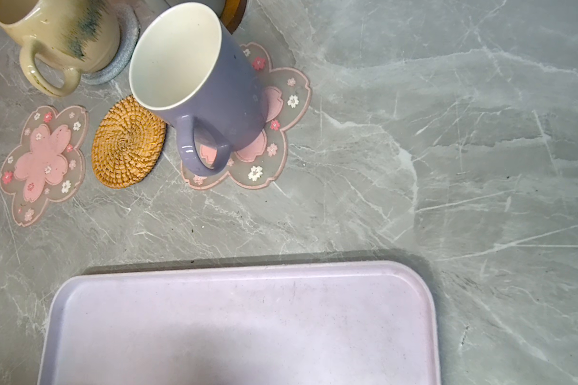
Operator: Estimate the lavender mug at (196, 45)'s real width, not how big it looks in the image. Measure in millimetres.
Robot: To grasp the lavender mug at (196, 45), the gripper must open about 80 mm.
Operator: Depth reading at the lavender mug at (196, 45)? Measure in millimetres.
Robot: The lavender mug at (196, 45) lies at roughly 283 mm from the camera.
Operator: the depth at the rounded beige mug at (50, 7)? Measure in millimetres.
Robot: In this image, the depth of the rounded beige mug at (50, 7) is roughly 320 mm.
